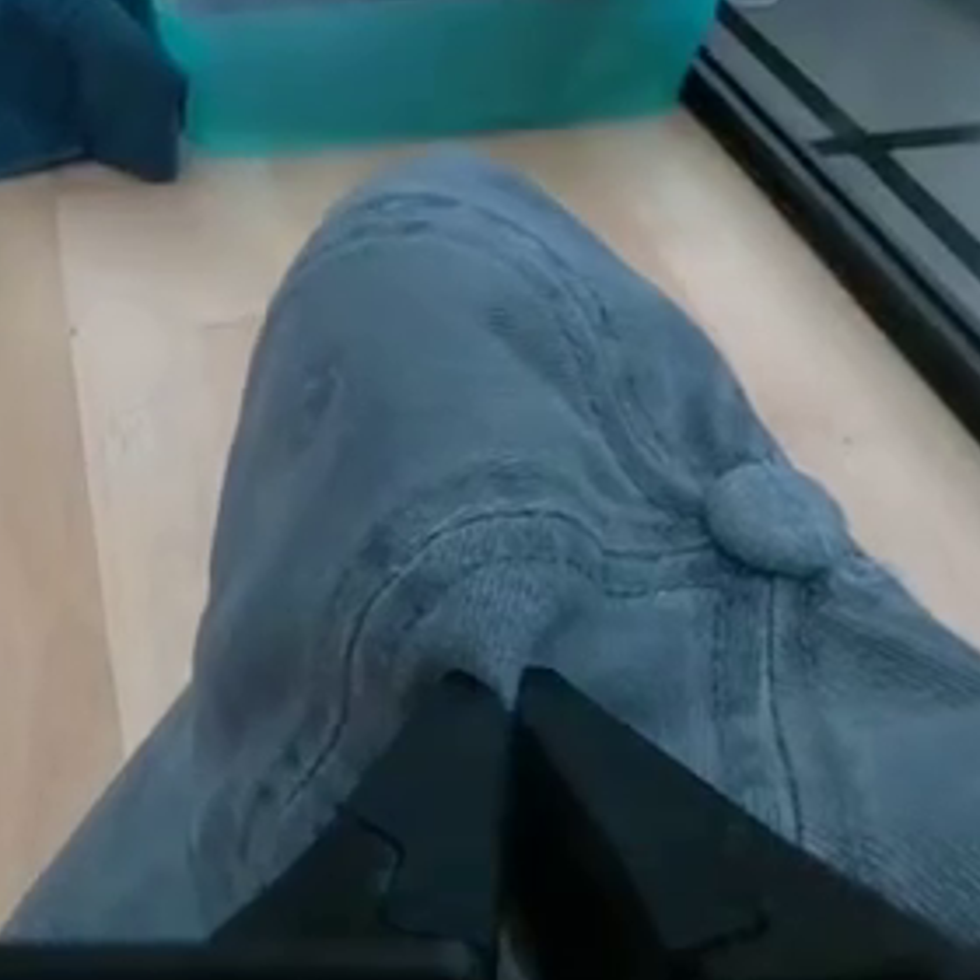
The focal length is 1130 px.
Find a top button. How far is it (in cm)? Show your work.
Position in the image: (771, 512)
Edges: (724, 472), (821, 569)
Size in the image = √((821 − 724)² + (569 − 472)²) = 137 px
Real size ≈ 1.5 cm
Depth = focal length × real size / size in the image = 1130 × 1.5 / 137 = 12.4 cm
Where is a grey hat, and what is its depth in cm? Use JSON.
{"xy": [523, 498], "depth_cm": 11.6}
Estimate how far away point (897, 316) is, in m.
0.423
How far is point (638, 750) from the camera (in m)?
0.084
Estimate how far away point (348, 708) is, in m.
0.110
